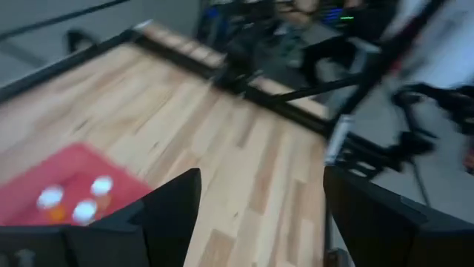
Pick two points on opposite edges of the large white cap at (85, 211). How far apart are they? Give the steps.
Real span ≈ 3.0 cm
Edge pixels: (76, 207), (93, 215)
Span in the image = √((93 − 76)² + (215 − 207)²) = 19 px
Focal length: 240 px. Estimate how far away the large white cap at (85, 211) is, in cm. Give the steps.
Depth = focal length × real span ÷ span in the image = 240 × 3.0 ÷ 19 = 37.9 cm
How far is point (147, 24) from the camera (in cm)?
83.7
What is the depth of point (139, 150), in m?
0.497
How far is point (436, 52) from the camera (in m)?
2.758
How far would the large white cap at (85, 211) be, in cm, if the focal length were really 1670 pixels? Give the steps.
Depth = focal length × real span ÷ span in the image = 1670 × 3.0 ÷ 19 = 263.7 cm
